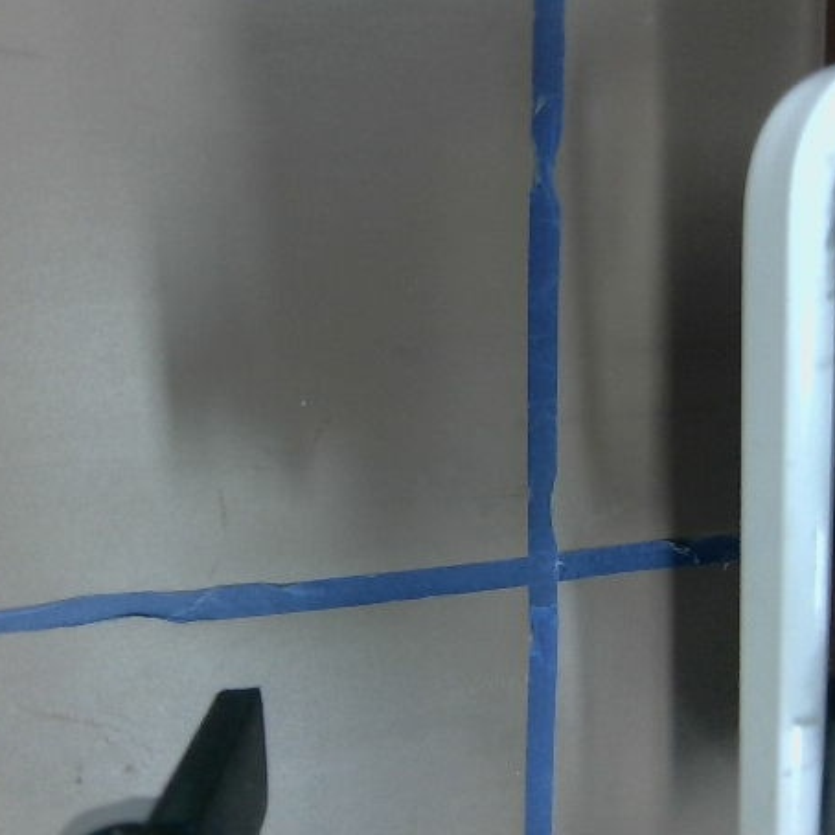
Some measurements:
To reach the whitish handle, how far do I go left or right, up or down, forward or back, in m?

0.048 right, 0.103 up, 0.003 back

